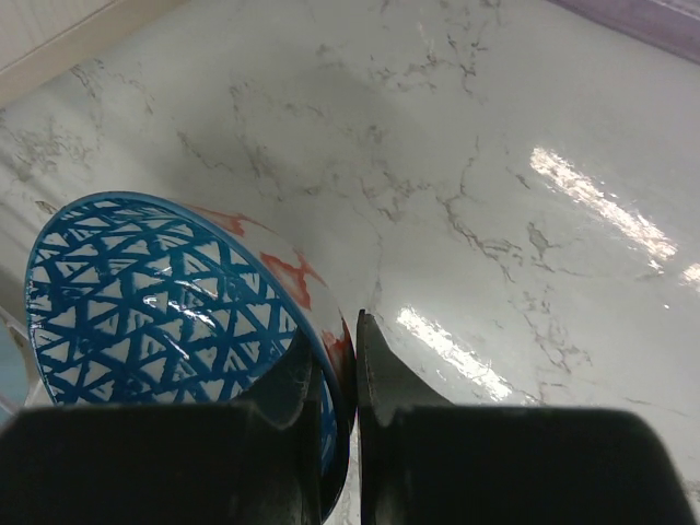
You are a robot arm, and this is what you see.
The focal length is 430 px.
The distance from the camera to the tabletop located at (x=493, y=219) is 154 mm.
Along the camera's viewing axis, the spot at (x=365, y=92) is 153 mm out.
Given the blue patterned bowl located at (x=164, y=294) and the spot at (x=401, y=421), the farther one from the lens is the blue patterned bowl located at (x=164, y=294).
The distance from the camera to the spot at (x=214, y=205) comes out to 185 mm.
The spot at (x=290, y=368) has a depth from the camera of 96 mm.
